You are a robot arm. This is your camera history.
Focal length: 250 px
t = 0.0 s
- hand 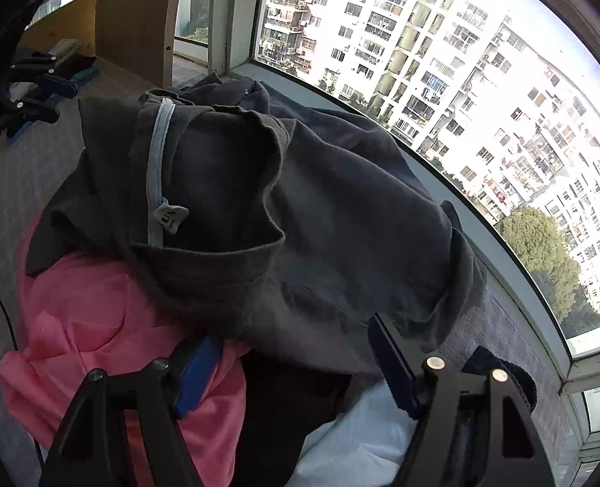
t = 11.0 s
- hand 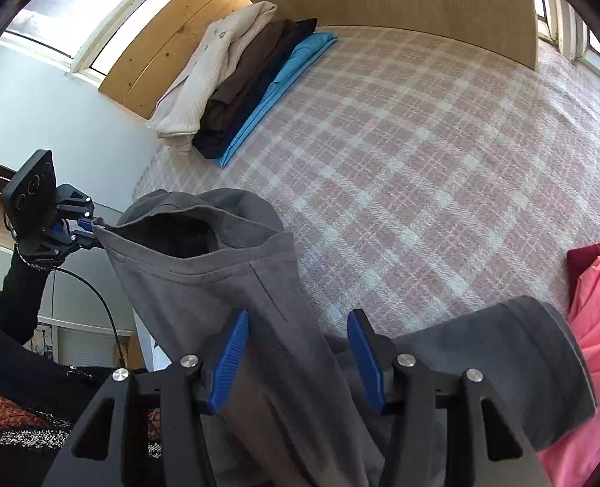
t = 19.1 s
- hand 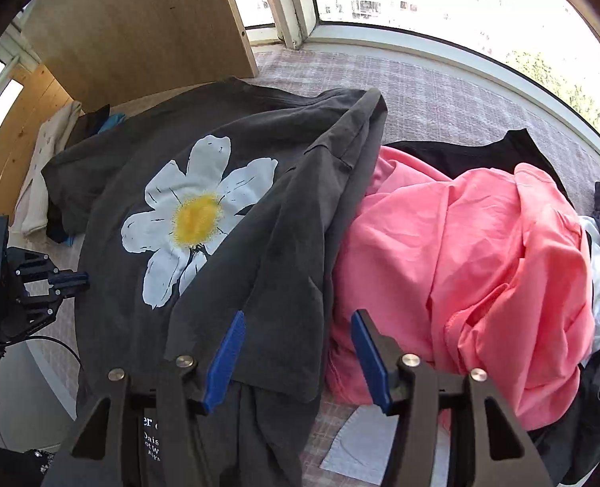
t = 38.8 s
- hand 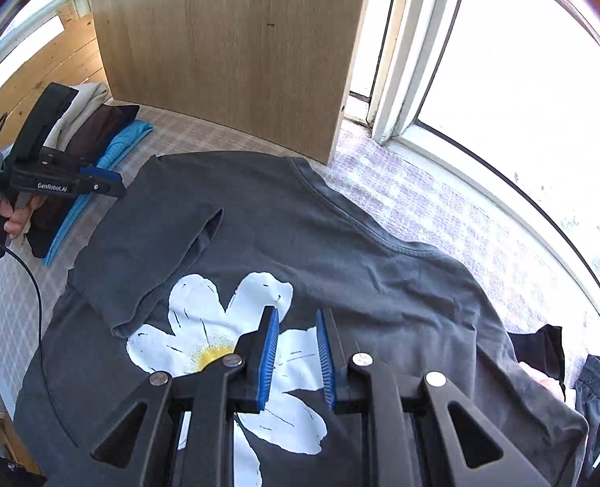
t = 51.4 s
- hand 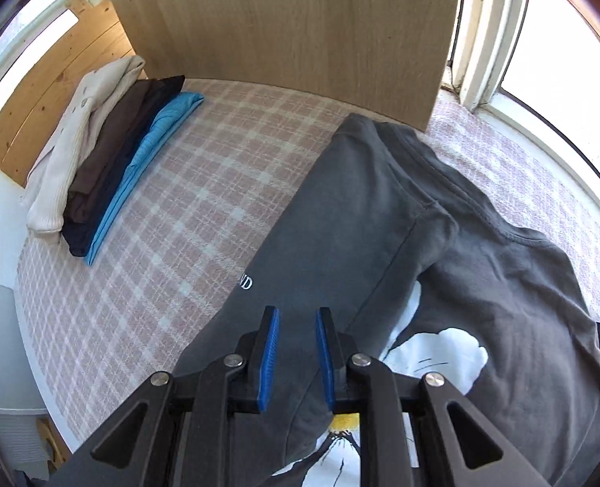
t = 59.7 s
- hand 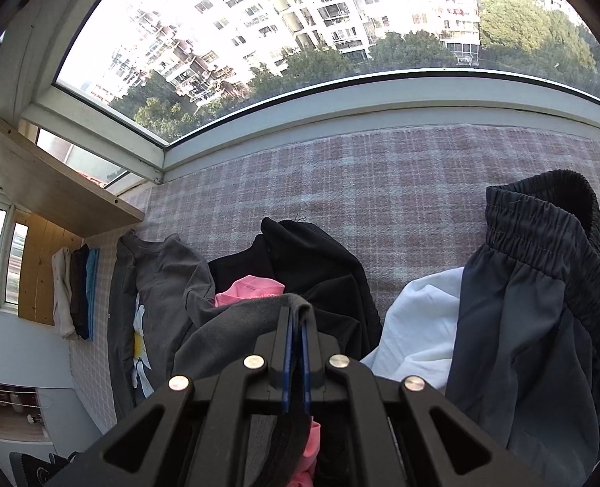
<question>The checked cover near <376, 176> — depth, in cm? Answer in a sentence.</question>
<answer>It's about 23.4 cm away.</answer>
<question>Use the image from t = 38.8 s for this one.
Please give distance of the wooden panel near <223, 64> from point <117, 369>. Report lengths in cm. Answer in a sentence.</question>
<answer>It comes to 34.4 cm.</answer>
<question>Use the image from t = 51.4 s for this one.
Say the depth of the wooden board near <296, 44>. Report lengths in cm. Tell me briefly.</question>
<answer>Roughly 18.5 cm.</answer>
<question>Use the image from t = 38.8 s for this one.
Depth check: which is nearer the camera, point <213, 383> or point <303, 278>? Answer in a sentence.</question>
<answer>Point <213, 383> is closer.</answer>
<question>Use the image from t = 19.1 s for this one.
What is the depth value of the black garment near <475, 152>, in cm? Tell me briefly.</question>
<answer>Estimated at 20.8 cm.</answer>
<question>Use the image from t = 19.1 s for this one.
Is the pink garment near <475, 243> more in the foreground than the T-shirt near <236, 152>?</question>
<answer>Yes.</answer>
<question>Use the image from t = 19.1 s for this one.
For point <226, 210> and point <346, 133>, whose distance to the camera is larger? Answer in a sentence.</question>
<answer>Point <226, 210> is the more distant one.</answer>
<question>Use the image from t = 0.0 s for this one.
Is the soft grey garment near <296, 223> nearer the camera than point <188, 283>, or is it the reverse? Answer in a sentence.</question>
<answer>Point <188, 283> sits closer.</answer>
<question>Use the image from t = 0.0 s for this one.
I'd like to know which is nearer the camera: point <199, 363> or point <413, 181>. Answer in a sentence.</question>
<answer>The closer one is point <199, 363>.</answer>
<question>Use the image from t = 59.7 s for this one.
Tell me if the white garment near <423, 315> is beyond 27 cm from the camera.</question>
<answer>No.</answer>
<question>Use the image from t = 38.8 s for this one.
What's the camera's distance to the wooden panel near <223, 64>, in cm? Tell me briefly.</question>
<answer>Maybe 23.0 cm.</answer>
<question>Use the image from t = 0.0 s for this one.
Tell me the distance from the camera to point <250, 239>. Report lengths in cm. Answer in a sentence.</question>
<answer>It's about 10.9 cm away.</answer>
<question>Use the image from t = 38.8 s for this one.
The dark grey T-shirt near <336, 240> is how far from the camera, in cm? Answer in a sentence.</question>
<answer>It's about 20.6 cm away.</answer>
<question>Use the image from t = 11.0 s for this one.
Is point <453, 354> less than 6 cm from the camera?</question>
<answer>No.</answer>
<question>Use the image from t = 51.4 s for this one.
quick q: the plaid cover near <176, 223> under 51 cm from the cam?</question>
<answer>Yes.</answer>
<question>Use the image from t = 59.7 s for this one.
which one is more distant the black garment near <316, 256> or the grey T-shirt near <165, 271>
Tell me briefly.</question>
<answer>Farther: the grey T-shirt</answer>
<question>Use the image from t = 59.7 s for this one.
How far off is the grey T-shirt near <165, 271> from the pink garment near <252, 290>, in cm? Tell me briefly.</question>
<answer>Straight line: 18.3 cm.</answer>
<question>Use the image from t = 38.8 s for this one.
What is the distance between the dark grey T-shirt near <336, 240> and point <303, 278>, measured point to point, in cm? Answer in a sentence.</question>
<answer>That's roughly 4.4 cm.</answer>
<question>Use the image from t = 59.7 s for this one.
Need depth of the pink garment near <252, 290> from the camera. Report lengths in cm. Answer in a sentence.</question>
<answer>I'd estimate 22.4 cm.</answer>
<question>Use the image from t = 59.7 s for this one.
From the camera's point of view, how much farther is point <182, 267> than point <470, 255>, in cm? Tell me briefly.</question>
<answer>Roughly 11.3 cm.</answer>
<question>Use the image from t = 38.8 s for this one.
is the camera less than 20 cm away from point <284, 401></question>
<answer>Yes.</answer>
